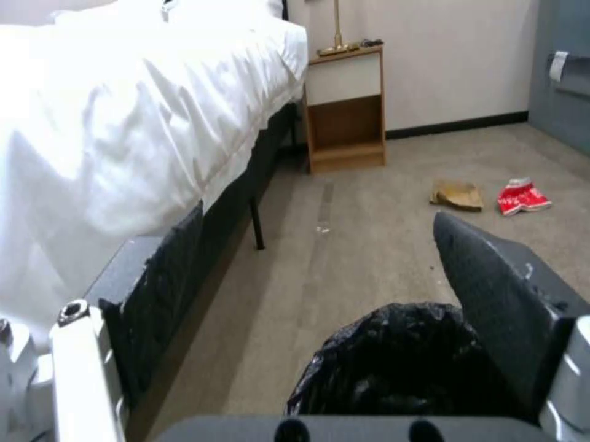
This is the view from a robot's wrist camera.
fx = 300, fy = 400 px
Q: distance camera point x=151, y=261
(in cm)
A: It's roughly 9.4 centimeters from the lens.
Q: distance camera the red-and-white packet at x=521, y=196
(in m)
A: 1.030 meters from the camera.
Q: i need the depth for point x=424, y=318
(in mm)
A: Estimated at 325 millimeters.
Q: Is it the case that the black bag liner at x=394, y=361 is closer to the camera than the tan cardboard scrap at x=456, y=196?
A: yes
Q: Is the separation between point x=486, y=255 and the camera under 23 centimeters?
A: yes
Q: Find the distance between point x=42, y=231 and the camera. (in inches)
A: Around 9.9 inches.
